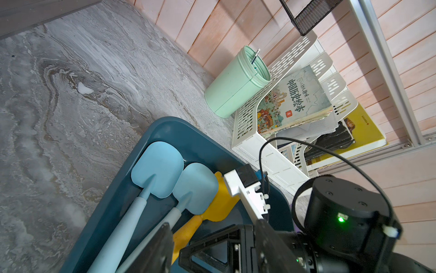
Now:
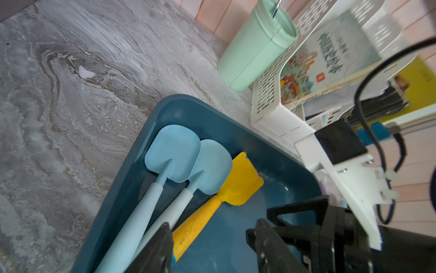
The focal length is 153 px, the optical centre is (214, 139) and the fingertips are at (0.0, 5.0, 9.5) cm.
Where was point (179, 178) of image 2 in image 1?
[161, 193]
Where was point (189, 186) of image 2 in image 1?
[178, 205]
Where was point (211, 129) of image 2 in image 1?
[196, 150]
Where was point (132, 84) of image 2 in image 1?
[127, 103]
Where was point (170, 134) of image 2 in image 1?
[157, 150]
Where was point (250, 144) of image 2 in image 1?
[230, 165]
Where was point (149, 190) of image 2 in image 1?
[133, 204]
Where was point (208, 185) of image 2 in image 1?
[195, 205]
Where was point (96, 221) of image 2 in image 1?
[85, 229]
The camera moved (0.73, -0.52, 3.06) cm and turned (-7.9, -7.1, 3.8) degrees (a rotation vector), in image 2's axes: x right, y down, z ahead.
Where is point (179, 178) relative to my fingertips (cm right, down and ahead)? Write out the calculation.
In image 1: (161, 193)
Lens distortion: small
Corrected for the turn = (161, 193) rotated by (7.9, 7.1, -3.8) degrees = (186, 171)
Shift in x = 186 − 179 = 7 px, too small to triangulate
Depth ≈ 22.7 cm
Right of the camera ≈ -5.2 cm
Down from the camera ≈ 5.4 cm
From the fingertips = (right, down, depth) − fingertips = (-5.2, 5.4, 22.7) − (0.0, 5.0, 9.5) = (-5.2, 0.4, 13.2) cm
Would the fingertips close on that exact spot? no
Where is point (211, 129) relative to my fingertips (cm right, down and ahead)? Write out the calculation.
In image 1: (196, 150)
Lens distortion: small
Corrected for the turn = (196, 150) rotated by (7.9, 7.1, -3.8) degrees = (215, 129)
Shift in x = 215 − 211 = 4 px, too small to triangulate
Depth ≈ 25.7 cm
Right of the camera ≈ -0.5 cm
Down from the camera ≈ -1.5 cm
From the fingertips = (right, down, depth) − fingertips = (-0.5, -1.5, 25.7) − (0.0, 5.0, 9.5) = (-0.5, -6.5, 16.2) cm
Would the fingertips close on that exact spot? no
